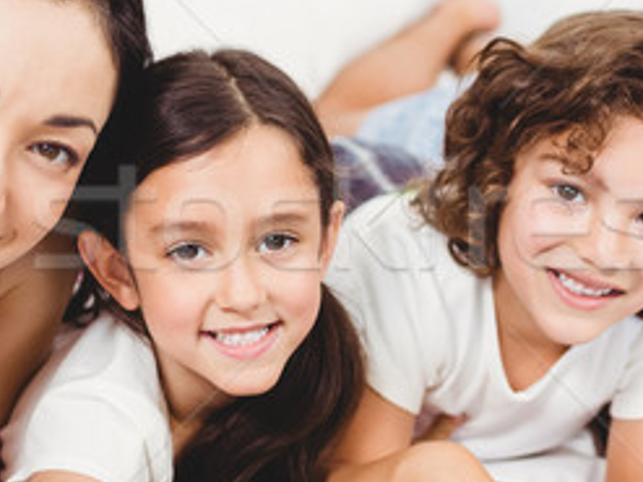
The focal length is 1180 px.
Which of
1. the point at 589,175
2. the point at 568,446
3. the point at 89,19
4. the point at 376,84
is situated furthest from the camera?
the point at 376,84

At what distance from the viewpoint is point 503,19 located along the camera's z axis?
5.73 feet

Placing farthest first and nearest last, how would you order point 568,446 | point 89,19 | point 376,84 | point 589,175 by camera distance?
point 376,84, point 568,446, point 589,175, point 89,19

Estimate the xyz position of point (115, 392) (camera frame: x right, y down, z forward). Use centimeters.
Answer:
(-14, 10, 82)

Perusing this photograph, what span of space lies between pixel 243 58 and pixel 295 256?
0.15 m

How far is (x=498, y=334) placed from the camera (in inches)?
40.5

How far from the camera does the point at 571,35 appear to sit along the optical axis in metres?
0.94

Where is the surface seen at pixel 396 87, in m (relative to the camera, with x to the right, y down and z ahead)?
(0.10, -0.19, 1.48)

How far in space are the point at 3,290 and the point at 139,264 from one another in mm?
150

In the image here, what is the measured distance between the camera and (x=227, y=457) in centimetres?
92

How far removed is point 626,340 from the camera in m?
1.03

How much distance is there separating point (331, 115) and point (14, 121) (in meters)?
0.73

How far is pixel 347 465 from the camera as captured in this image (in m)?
0.93

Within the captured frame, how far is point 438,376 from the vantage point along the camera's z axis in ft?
3.36

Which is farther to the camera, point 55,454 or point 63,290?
point 63,290

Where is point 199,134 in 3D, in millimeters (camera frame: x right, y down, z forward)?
(-80, -70, 784)

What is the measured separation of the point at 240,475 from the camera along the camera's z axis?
916 mm

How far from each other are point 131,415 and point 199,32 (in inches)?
23.1

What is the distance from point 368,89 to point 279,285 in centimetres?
69

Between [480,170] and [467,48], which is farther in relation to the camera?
[467,48]

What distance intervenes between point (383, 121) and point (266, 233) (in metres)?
0.53

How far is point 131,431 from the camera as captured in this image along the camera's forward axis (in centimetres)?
80

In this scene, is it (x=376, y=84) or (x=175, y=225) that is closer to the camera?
(x=175, y=225)
